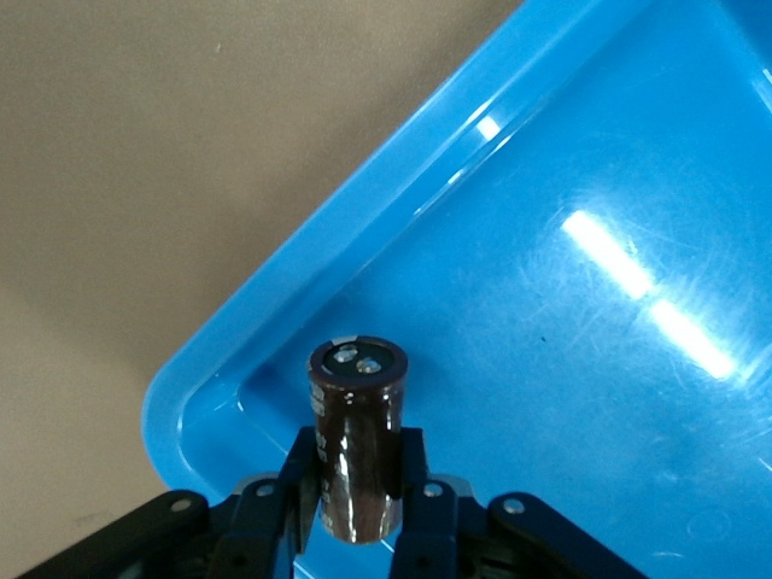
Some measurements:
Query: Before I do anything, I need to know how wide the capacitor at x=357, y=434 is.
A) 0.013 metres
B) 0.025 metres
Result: B
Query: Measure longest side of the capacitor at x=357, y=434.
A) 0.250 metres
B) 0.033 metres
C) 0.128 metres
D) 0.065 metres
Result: D
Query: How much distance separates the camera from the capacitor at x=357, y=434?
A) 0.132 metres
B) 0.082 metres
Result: A
